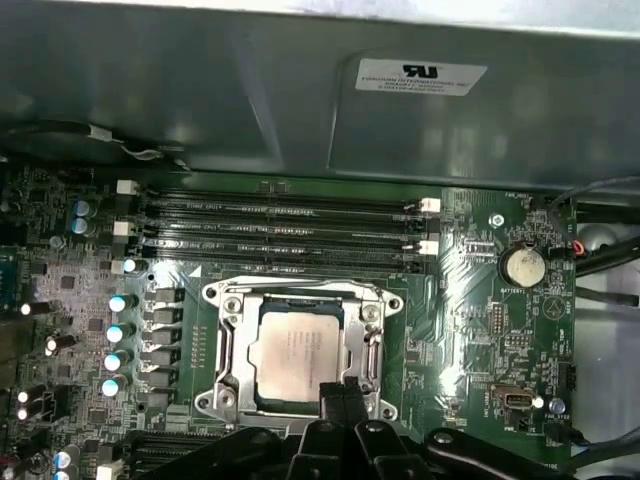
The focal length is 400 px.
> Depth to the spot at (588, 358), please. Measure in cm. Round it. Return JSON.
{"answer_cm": 22}
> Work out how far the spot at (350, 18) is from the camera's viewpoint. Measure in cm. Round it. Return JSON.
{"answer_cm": 8}
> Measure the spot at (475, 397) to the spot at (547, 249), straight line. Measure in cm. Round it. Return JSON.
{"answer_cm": 9}
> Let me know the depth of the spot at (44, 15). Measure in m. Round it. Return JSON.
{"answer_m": 0.09}
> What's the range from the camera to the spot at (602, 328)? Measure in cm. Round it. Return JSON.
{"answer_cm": 22}
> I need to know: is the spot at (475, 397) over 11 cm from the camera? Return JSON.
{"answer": true}
